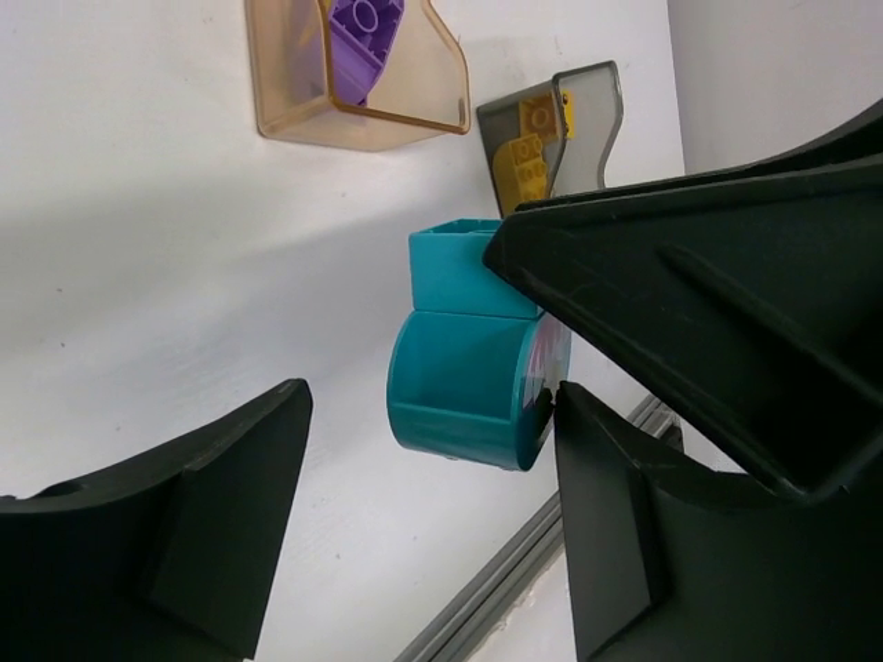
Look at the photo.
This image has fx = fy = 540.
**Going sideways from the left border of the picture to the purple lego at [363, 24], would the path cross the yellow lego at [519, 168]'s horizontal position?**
no

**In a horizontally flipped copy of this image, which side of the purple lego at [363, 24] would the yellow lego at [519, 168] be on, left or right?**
left

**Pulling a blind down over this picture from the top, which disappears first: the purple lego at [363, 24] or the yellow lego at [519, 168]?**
the purple lego

